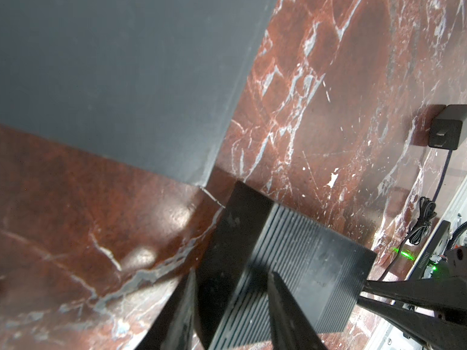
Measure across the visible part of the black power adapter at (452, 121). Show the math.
True size ≈ 5.1 cm
Opposite edges: (449, 149), (455, 104)
Apparent size = √((455 − 449)² + (149 − 104)²) = 45 px
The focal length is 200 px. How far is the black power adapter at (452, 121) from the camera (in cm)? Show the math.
Distance from the camera = focal length × true size / apparent size = 200 × 5.1 / 45 = 22.7 cm
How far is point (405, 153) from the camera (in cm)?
22.1
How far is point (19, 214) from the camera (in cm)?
6.4
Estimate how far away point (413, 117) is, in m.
0.210
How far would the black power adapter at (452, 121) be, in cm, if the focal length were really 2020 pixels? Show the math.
Distance from the camera = focal length × true size / apparent size = 2020 × 5.1 / 45 = 228.9 cm
